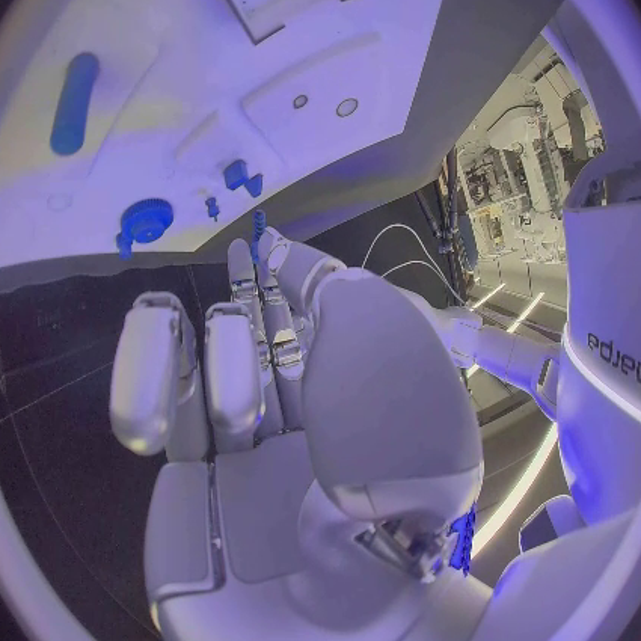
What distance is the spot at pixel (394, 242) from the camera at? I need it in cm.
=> 64.9 cm
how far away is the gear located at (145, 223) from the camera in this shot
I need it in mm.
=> 154 mm
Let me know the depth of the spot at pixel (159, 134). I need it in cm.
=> 9.2 cm
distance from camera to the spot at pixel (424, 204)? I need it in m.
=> 0.618 m
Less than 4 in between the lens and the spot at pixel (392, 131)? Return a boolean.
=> False
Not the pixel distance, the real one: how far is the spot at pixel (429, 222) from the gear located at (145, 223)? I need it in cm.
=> 77.2 cm
